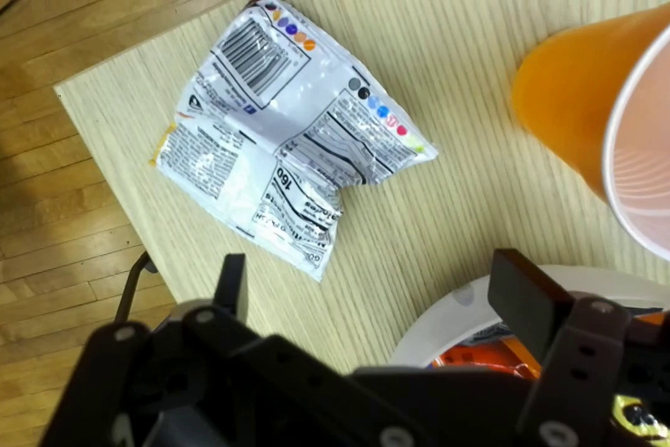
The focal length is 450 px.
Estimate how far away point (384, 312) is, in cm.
30.2
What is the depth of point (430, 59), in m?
0.243
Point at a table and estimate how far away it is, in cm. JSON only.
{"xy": [448, 205], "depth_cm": 27.2}
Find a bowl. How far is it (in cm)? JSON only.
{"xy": [450, 316], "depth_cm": 22.5}
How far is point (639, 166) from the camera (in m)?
0.192
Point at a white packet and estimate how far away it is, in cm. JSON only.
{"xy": [280, 133], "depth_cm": 21.7}
